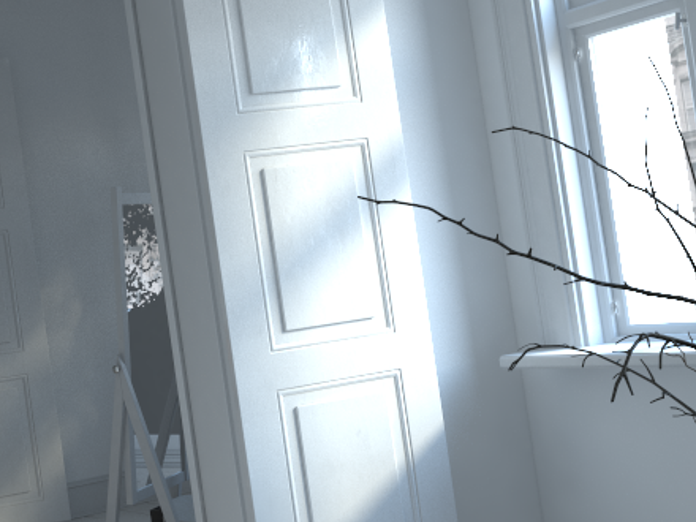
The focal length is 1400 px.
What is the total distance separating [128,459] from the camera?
498 centimetres

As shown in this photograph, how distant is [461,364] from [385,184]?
2.32 ft

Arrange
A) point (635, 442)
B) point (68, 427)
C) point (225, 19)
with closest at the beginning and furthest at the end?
point (225, 19)
point (635, 442)
point (68, 427)

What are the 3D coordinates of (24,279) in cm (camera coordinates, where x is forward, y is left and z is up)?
(683, 160, -9)

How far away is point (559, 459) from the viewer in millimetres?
4742

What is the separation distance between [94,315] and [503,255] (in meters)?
3.03

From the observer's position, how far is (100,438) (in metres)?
7.19

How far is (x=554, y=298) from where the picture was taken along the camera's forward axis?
4.58 meters

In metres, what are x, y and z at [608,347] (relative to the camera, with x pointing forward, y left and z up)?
(4.39, -0.79, -0.26)

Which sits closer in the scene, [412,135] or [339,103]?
[339,103]

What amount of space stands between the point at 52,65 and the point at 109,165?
602 mm

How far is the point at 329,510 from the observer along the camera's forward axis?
423 cm

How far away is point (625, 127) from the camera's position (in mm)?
4443

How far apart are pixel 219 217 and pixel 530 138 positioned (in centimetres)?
109

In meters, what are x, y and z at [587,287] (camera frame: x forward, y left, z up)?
(4.52, -0.75, -0.08)

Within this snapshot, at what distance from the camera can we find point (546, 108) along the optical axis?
451 cm

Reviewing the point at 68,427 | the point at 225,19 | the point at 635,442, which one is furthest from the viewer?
the point at 68,427

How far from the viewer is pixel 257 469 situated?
4134 mm

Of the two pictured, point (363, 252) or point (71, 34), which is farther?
point (71, 34)

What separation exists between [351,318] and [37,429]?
3032mm

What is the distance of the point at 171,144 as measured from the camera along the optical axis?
427cm

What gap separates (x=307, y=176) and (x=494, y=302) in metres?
0.90
